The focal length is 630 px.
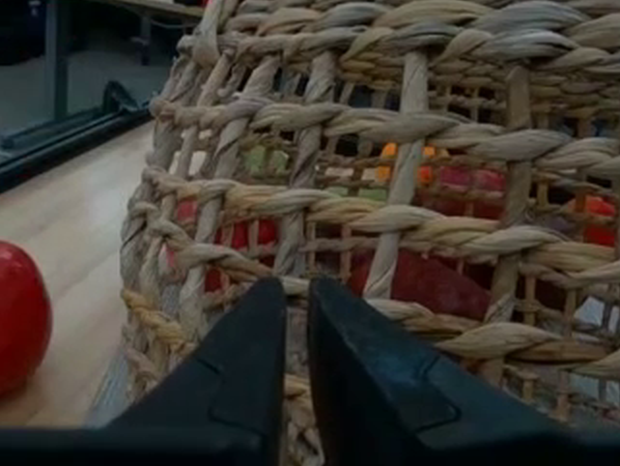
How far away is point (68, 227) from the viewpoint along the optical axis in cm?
46.1

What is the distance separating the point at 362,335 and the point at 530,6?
0.089m

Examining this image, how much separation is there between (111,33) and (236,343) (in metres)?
4.805

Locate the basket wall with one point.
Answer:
(495, 178)

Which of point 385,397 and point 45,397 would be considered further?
point 45,397

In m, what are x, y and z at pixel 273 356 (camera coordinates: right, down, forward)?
(-0.005, 0.014, 0.074)

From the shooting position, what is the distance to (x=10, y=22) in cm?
354.5

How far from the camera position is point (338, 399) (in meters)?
0.087

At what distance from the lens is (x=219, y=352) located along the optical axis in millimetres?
76

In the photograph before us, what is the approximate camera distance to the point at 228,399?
0.212 ft

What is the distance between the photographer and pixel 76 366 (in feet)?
1.088

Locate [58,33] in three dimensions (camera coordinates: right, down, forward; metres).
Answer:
(-1.066, -0.843, 2.518)

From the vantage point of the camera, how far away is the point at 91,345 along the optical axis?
34.9 cm

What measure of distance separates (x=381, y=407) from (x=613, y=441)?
0.114 feet

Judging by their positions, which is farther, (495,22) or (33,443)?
(495,22)

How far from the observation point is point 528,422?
6.3 cm
